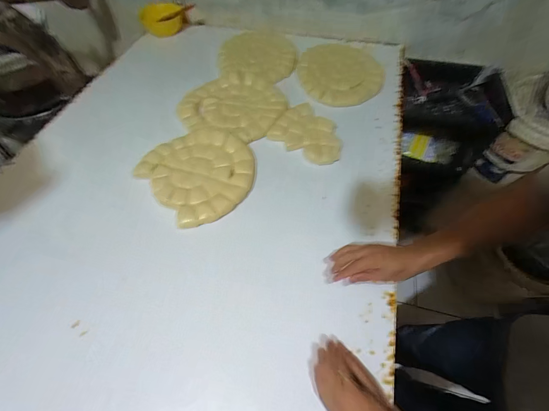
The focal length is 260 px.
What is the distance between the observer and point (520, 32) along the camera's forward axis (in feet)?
2.848

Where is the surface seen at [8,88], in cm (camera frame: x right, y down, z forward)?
(-85.2, -37.5, 83.0)

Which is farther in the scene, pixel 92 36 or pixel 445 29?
pixel 92 36

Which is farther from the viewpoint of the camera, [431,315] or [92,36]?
[92,36]

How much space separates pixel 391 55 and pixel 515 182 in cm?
69.5

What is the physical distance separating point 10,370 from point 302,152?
822 millimetres

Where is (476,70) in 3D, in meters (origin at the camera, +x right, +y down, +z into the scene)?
(0.755, -0.507, 0.969)

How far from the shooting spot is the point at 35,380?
577 millimetres

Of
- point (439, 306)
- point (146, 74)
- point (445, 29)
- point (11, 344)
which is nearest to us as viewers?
point (11, 344)

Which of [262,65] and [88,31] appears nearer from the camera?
[262,65]

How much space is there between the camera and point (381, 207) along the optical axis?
600mm

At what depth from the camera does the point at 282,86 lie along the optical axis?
0.812m

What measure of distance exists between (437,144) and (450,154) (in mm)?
61

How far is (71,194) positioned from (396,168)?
2.841 feet

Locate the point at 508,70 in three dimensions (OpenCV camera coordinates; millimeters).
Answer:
(853, -494, 946)

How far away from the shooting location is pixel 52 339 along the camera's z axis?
0.623 m

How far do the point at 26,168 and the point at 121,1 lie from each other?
0.825 m

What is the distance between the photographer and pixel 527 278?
0.953 meters

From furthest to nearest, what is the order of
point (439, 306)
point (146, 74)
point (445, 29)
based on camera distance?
point (439, 306), point (445, 29), point (146, 74)

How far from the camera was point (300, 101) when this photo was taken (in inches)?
31.34

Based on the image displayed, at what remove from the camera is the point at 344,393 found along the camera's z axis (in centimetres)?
37.4

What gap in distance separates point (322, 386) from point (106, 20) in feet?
6.202

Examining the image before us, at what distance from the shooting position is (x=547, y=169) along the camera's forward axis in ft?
1.022
